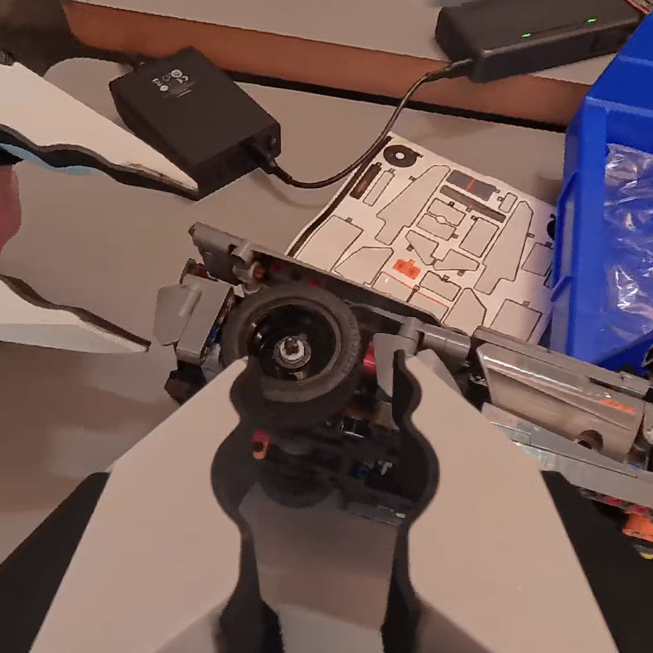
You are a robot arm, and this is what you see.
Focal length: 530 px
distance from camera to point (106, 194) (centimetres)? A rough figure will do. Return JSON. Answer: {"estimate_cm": 37}
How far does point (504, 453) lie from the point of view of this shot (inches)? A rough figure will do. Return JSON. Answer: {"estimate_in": 4}
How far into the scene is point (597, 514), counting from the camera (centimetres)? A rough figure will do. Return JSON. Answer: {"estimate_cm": 8}
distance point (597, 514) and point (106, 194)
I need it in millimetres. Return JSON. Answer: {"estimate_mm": 366}
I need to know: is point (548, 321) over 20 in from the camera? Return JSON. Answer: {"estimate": false}
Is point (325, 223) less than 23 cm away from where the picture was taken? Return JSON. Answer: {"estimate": false}
